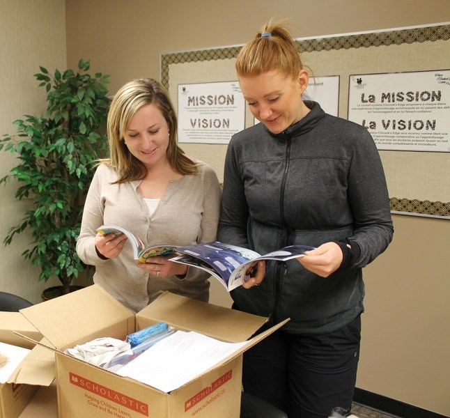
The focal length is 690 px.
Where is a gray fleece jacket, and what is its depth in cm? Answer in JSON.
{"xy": [306, 212], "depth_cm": 179.6}
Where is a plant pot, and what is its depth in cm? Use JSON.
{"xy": [57, 292], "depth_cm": 381.4}
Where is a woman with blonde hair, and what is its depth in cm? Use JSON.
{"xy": [148, 201], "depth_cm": 202.2}
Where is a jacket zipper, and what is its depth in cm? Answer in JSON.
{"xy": [283, 221], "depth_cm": 183.3}
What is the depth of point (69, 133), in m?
3.510
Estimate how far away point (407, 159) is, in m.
2.807
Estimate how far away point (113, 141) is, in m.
2.022
